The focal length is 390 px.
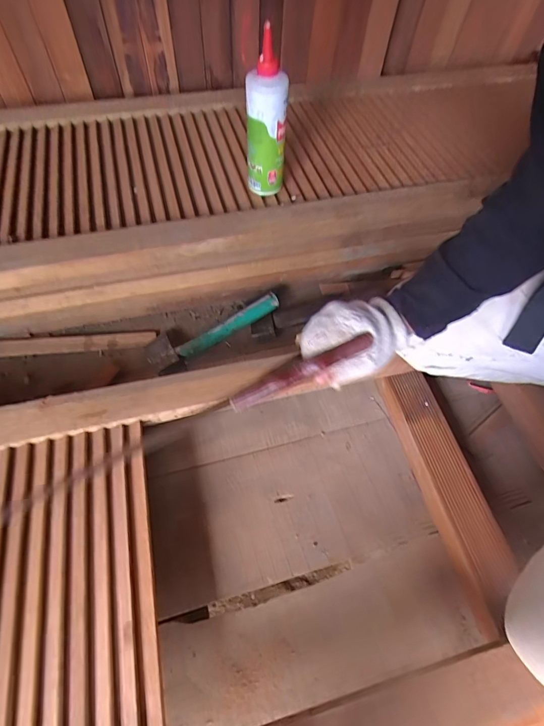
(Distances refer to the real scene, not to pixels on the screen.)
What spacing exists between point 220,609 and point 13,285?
1.904ft

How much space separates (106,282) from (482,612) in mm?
749

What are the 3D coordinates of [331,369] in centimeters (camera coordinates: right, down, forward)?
(6.3, 0.7, 41.2)

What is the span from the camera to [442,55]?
3.370 ft

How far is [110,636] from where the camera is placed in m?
0.439

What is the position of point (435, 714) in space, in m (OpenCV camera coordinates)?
(0.174, 0.374, 0.410)

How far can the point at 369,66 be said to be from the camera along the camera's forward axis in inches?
37.42

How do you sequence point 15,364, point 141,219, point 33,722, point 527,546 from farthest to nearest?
point 141,219
point 15,364
point 527,546
point 33,722

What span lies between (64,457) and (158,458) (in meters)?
0.132

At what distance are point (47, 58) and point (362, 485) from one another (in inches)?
44.55

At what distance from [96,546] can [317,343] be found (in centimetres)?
35.9

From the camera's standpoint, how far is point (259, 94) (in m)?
0.589

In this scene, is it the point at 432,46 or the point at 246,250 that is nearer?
the point at 246,250

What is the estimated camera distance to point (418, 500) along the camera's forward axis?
1.999 feet

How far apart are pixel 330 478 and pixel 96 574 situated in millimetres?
349

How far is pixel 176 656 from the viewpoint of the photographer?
1.615 feet

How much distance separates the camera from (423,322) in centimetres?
47.0

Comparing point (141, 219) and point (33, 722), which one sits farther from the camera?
point (141, 219)

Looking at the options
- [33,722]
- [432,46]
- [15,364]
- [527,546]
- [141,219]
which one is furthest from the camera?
[141,219]

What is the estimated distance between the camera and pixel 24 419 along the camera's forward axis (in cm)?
55.7

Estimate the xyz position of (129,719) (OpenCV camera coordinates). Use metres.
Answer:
(-0.150, 0.376, 0.406)

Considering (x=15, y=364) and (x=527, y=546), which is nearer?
(x=527, y=546)

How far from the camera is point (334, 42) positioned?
0.871m
